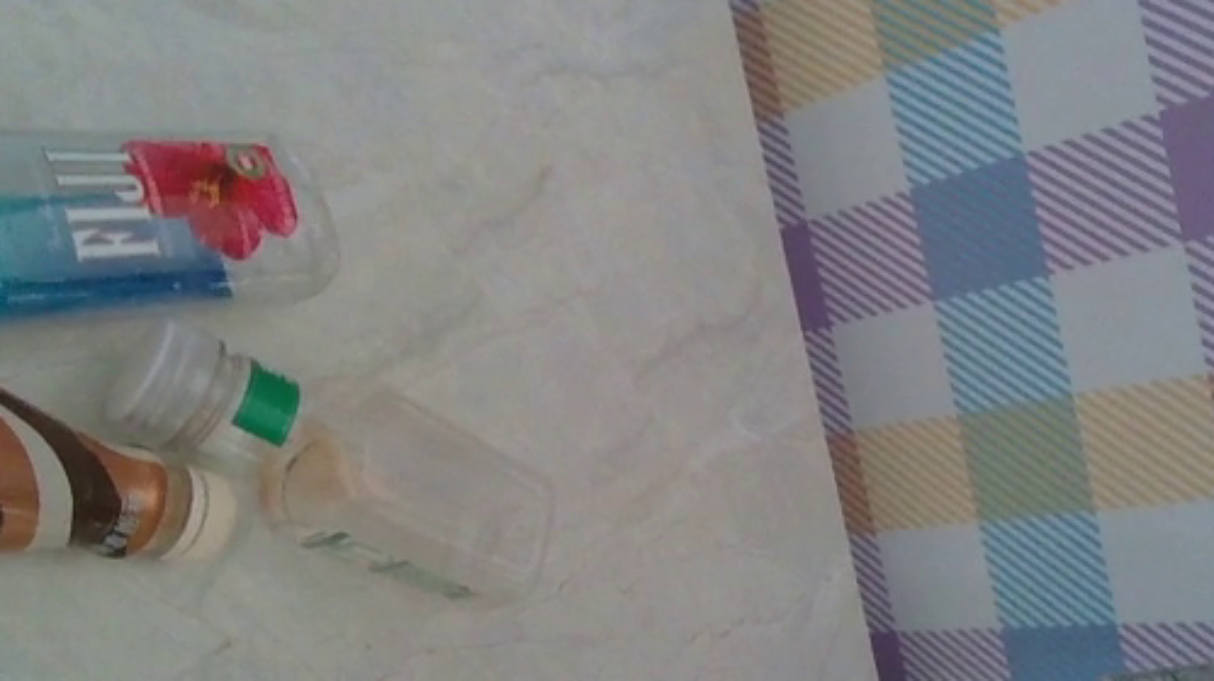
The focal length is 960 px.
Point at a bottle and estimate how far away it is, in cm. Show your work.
Location: (35, 222)
Edge pixels: (122, 134), (122, 307)
Apparent span = 307 − 134 = 173 px
Actual span ≈ 5.2 cm
Distance from the camera = focal length × actual span / apparent span = 960 × 5.2 / 173 = 28.9 cm
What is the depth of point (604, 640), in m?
0.50
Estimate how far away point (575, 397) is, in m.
0.51
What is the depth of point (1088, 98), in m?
0.64
